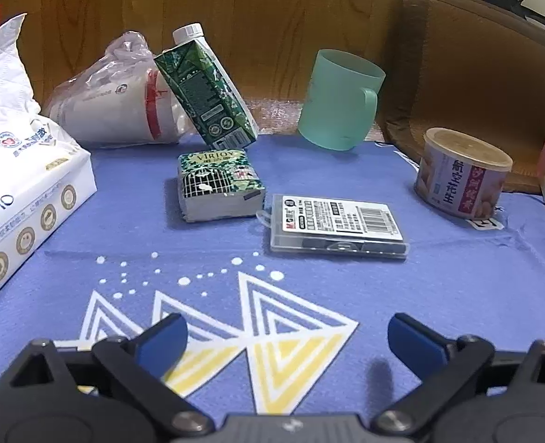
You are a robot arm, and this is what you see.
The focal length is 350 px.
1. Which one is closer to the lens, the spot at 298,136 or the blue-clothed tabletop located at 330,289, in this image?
the blue-clothed tabletop located at 330,289
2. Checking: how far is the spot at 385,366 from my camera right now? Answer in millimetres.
approximately 142 mm
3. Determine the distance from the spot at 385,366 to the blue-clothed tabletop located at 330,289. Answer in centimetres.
approximately 5.4 cm
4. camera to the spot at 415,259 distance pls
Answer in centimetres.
approximately 20.9 cm
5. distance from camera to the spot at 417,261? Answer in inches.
approximately 8.2 in
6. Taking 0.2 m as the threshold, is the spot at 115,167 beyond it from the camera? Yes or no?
yes
